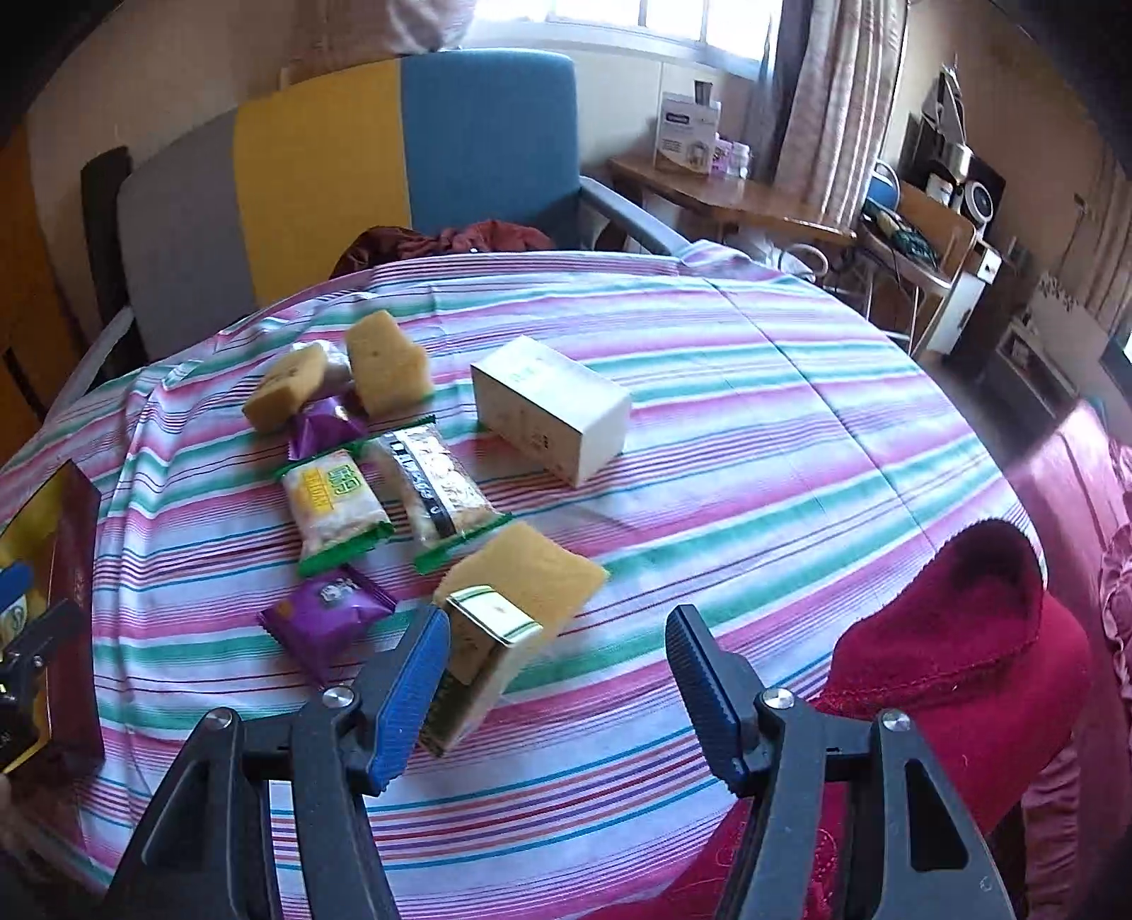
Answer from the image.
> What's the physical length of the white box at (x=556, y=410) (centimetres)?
11.1 centimetres
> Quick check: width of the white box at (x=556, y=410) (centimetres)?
6.9 centimetres
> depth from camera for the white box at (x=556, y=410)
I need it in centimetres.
24.7 centimetres
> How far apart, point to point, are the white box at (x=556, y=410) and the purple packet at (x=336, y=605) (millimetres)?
159 millimetres
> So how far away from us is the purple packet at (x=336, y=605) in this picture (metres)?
0.188 metres
